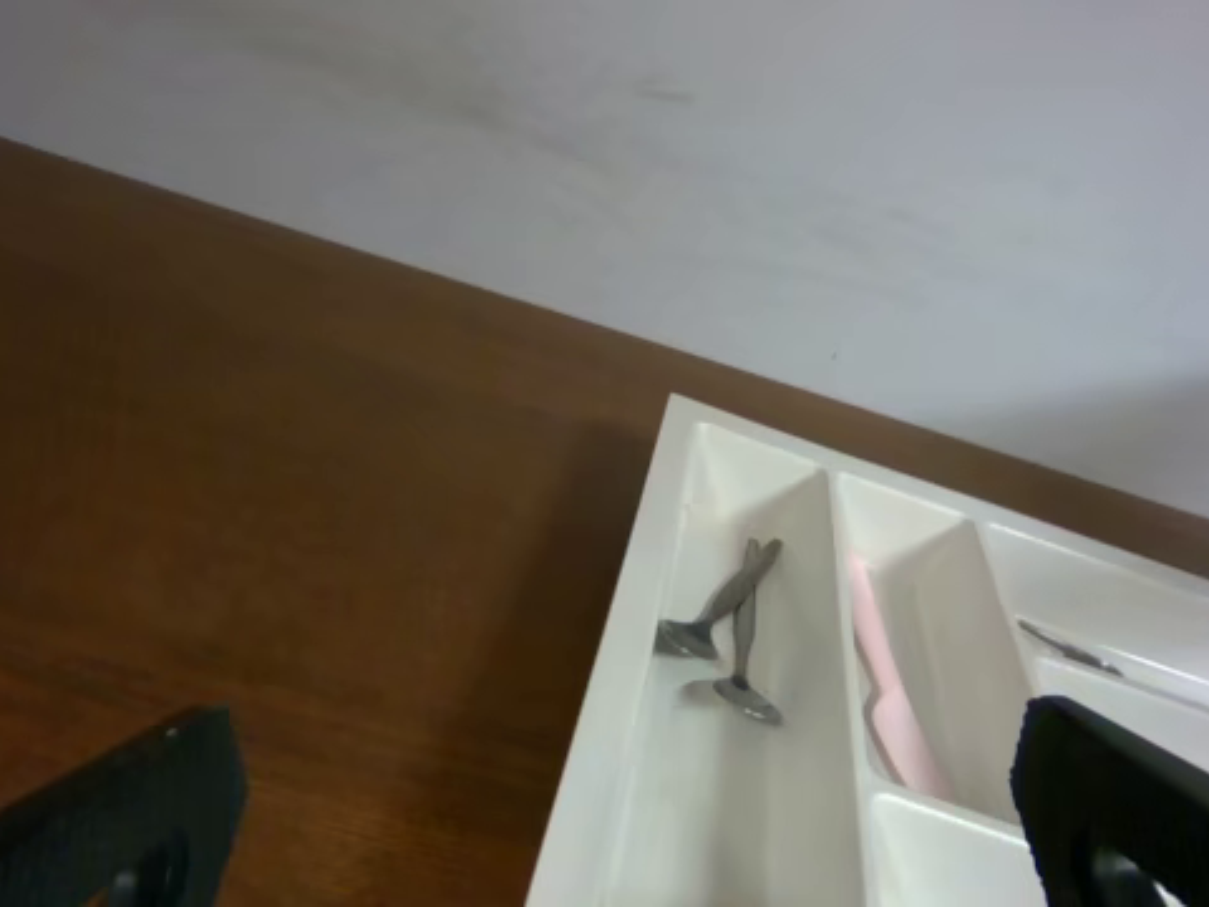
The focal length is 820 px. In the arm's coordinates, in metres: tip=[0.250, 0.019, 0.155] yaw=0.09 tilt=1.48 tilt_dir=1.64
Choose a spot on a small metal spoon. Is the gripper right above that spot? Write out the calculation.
Small metal spoon: at (678, 638)
Where the gripper would land: below the picture
Offset right in the picture ~ 0.069 m
Offset up in the picture ~ 0.197 m
Picture right, in the arm's axes = (cos(yaw), sin(yaw)) = (cos(0.09), sin(0.09)) = (0.996, 0.090)
Picture up, in the arm's axes = (-sin(yaw), cos(yaw)) = (-0.090, 0.996)
Move = offset right * picture right + offset up * picture up = 0.069 * (0.996, 0.090) + 0.197 * (-0.090, 0.996) = (0.051, 0.202) m
Target = tip + move = (0.250, 0.019) + (0.051, 0.202) = (0.301, 0.221) m
Length of the move = sqrt(0.051**2 + 0.202**2) = 0.208 m
Lined up (within 0.02 m)? 0.208 >= 0.02, so no
